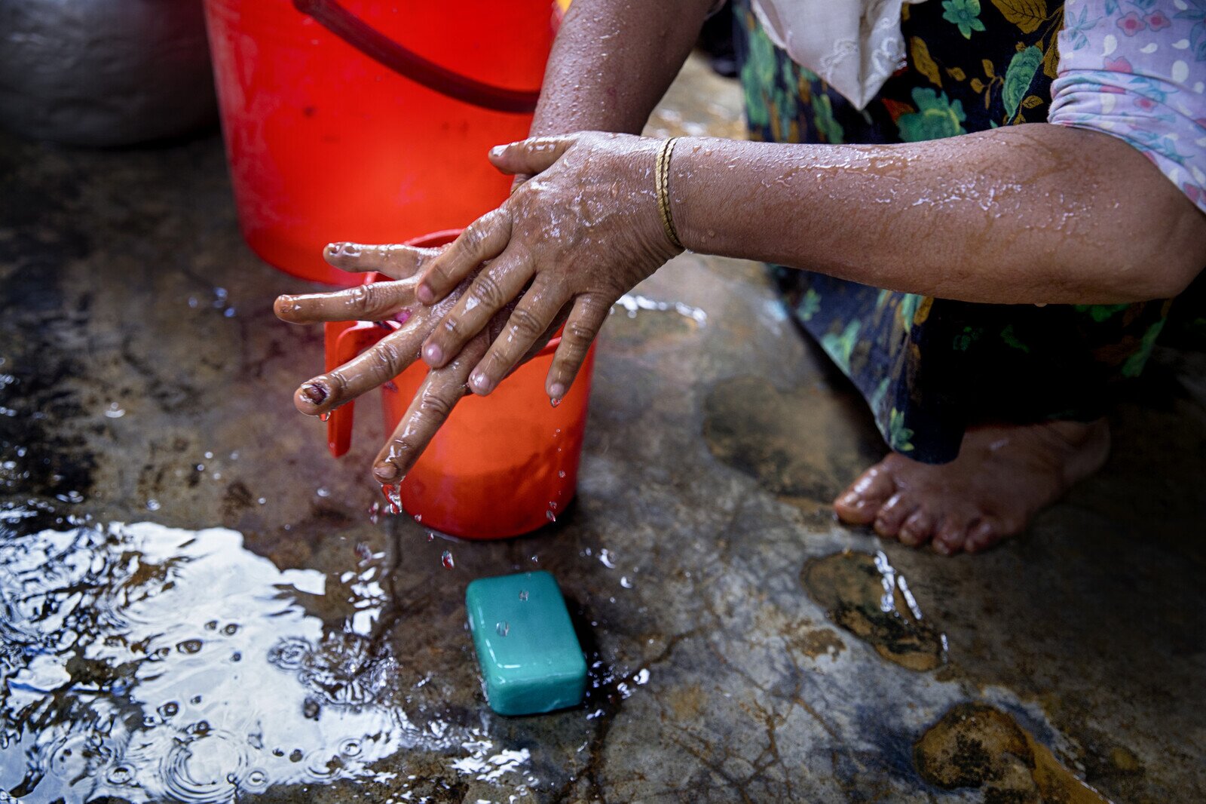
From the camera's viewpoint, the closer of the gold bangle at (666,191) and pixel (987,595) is the gold bangle at (666,191).
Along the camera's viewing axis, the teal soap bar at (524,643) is 75.6 cm out.
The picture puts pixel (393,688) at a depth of 76.2 cm.
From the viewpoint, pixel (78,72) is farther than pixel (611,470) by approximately 18.8 cm.
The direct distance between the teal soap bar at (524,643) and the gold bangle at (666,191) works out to 27.5 cm.
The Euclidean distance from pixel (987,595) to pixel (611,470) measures 27.8 cm.
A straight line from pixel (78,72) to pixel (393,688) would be 67.9 cm long.
